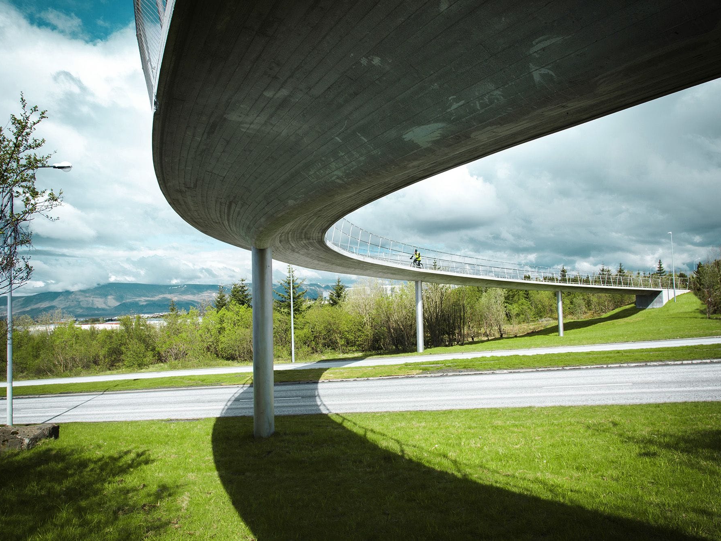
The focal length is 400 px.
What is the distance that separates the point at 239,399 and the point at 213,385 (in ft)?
18.2

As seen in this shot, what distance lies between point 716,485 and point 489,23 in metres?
6.58

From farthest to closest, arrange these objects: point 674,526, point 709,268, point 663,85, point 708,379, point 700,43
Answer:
point 709,268 > point 708,379 > point 674,526 > point 663,85 > point 700,43

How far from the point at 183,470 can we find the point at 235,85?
6974 mm

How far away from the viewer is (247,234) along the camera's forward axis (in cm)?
1048

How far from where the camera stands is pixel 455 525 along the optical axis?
16.2ft

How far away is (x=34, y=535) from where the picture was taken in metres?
5.37

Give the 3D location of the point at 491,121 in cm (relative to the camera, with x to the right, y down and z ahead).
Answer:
(136, -153, 413)

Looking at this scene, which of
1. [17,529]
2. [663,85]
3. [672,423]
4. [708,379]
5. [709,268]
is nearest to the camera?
[663,85]

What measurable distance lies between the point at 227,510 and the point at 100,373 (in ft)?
113

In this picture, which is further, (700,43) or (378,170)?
(378,170)

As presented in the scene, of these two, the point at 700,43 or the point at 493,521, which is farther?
the point at 493,521

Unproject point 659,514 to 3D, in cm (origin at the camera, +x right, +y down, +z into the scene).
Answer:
(360, 293, 476)

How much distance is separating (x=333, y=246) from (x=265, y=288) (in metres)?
7.79

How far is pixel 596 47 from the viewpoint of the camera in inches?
118

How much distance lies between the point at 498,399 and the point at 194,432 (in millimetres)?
9018

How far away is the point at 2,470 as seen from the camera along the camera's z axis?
7970 millimetres

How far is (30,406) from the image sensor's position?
19.1 m

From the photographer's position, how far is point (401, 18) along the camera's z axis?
124 inches

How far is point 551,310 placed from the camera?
57354 millimetres

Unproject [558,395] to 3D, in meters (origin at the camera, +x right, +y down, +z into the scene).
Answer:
(6.32, 4.00, 12.72)

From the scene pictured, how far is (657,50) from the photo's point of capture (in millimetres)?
2962

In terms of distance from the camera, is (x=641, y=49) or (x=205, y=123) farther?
(x=205, y=123)
